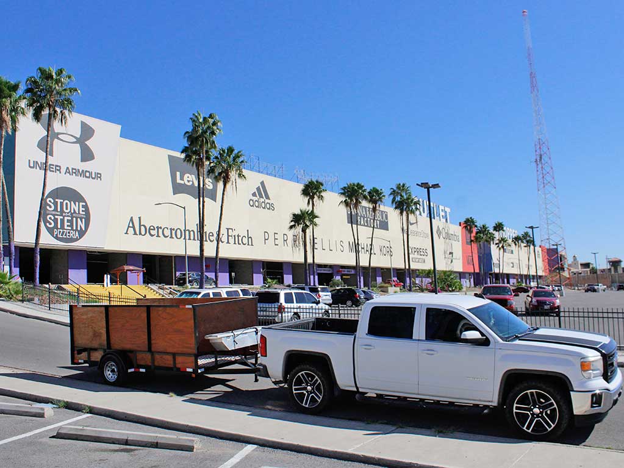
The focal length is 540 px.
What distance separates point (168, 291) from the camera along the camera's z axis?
49538 mm

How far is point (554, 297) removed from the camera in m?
31.1

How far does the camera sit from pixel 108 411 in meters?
8.85

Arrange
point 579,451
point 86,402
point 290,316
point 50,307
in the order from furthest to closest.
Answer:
point 50,307
point 290,316
point 86,402
point 579,451

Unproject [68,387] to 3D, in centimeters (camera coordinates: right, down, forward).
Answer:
(-486, 306, 1075)

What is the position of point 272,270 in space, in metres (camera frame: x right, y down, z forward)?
(-5.53, 5.02, 75.00)

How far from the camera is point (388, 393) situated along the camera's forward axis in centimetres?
793

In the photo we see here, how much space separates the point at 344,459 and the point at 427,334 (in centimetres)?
216

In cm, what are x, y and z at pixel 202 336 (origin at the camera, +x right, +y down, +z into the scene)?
(-209, 195, 1024)

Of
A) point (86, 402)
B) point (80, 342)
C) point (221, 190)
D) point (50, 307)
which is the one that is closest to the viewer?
point (86, 402)

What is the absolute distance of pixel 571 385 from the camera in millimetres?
6701

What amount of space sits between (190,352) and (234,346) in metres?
0.87

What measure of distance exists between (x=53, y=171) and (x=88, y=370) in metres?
35.9

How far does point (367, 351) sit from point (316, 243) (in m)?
70.2

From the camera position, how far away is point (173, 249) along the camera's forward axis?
5532 cm

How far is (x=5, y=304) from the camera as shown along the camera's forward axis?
92.8 ft

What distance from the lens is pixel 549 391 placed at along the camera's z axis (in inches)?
270

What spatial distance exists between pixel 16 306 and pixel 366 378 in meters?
25.9

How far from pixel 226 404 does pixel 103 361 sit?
3.30 m

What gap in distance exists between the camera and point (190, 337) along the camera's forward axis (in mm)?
10032

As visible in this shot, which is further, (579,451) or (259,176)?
(259,176)

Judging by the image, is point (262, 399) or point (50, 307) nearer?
point (262, 399)

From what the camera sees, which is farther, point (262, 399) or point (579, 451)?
point (262, 399)
